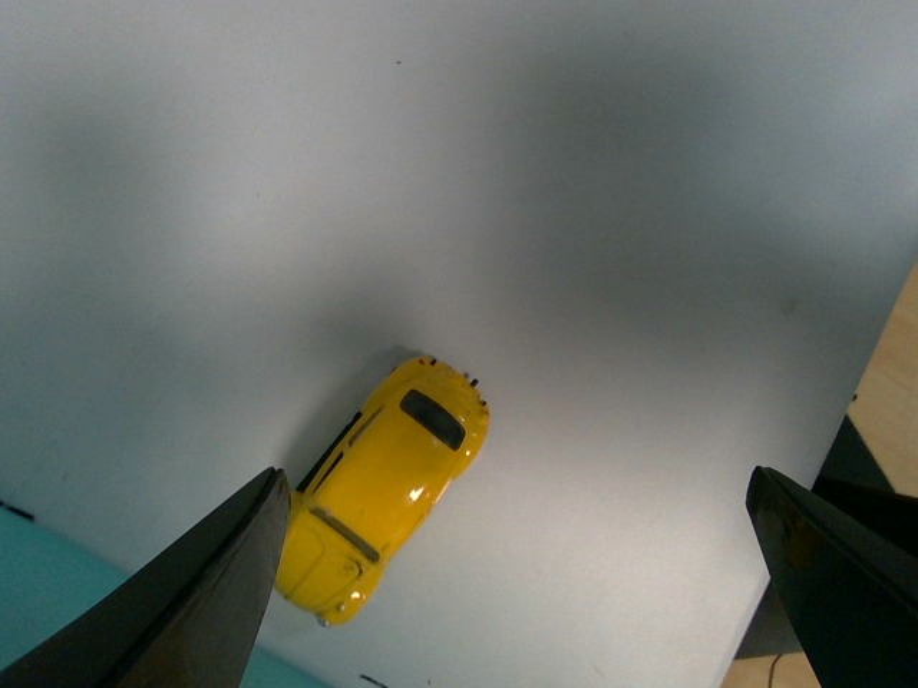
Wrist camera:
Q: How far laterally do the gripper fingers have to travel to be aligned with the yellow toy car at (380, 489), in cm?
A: Left by 3.4cm
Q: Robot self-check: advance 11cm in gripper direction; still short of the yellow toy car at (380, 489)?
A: No
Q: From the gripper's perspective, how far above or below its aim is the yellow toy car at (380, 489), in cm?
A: Down by 6.2cm
